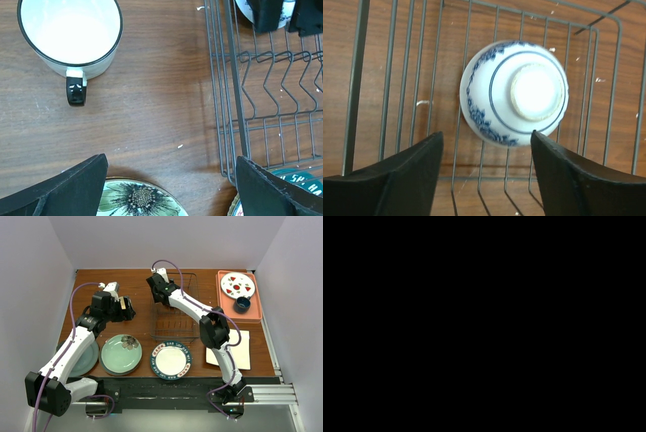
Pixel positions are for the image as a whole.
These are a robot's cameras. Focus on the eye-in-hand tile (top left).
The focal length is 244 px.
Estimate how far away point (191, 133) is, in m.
0.35
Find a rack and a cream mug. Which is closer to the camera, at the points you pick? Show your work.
Rack: at (279, 92), depth ≈ 40.4 cm
Cream mug: at (69, 20), depth ≈ 22.7 cm
Compare the depths: 22.7 < 40.4
Answer: cream mug
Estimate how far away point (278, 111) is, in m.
0.40
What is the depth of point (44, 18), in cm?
21.9
